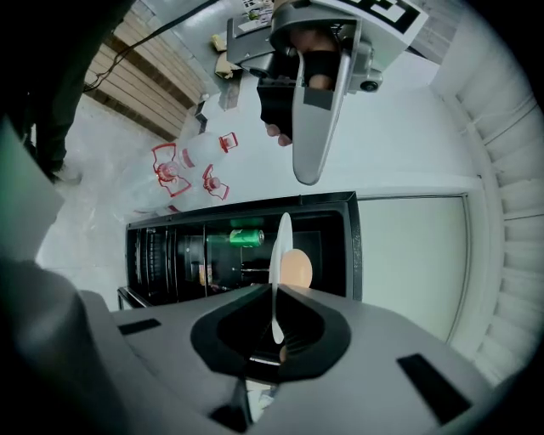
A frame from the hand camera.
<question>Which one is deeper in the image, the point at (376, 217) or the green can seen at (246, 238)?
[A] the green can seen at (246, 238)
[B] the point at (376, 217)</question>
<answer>B</answer>
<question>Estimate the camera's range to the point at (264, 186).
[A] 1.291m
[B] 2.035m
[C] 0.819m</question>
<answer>C</answer>
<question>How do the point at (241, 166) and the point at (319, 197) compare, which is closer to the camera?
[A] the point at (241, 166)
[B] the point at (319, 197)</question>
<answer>B</answer>
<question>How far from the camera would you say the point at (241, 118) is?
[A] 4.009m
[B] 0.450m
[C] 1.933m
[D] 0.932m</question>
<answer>D</answer>
